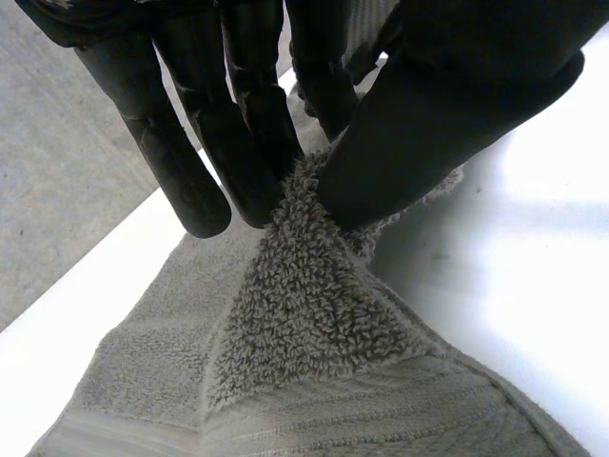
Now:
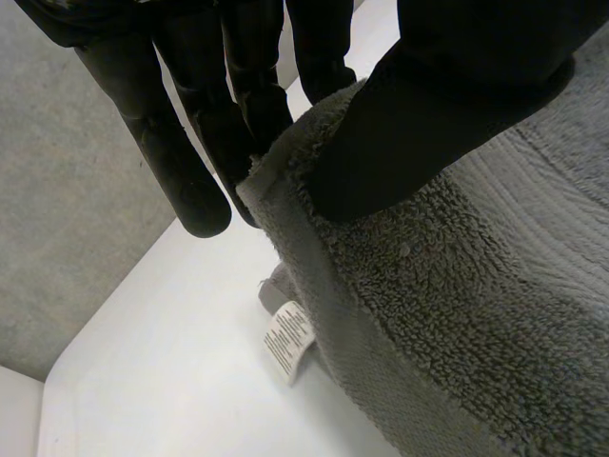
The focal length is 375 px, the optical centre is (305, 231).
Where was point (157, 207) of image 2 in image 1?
[36, 272]
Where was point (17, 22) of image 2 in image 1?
out of view
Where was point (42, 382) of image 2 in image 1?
out of view
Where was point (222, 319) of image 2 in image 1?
[32, 397]
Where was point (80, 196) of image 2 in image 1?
out of view
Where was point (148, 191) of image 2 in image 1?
[28, 258]
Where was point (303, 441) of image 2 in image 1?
out of view
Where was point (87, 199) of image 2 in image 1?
out of view
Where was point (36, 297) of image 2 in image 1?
out of view
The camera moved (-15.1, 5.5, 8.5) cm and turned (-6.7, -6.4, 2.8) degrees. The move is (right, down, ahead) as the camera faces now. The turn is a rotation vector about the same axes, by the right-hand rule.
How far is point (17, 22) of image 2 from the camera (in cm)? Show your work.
In image 1: out of view, so can't triangulate
Depth ~ 49.2 cm
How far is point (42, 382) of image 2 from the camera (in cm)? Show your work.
In image 1: out of view, so can't triangulate
Depth ~ 56.5 cm
